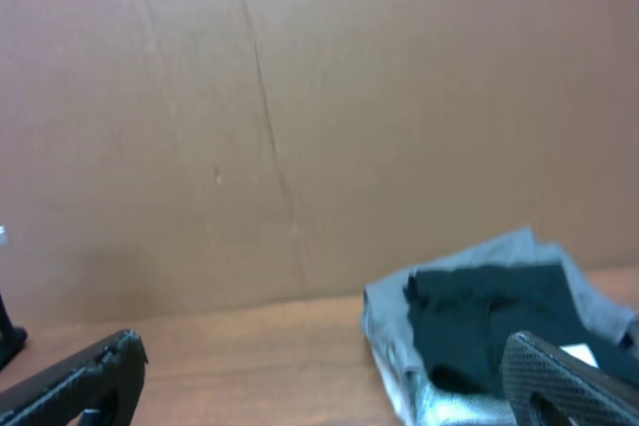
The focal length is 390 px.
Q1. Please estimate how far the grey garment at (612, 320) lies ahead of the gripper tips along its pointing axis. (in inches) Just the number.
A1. 9.8

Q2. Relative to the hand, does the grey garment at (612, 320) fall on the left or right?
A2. right

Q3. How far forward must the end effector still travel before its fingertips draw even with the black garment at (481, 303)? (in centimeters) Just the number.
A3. 28.4

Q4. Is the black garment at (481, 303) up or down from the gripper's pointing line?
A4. down

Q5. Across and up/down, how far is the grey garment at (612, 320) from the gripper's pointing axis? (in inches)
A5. right: 12.0, down: 7.9

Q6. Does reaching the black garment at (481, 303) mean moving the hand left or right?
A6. right

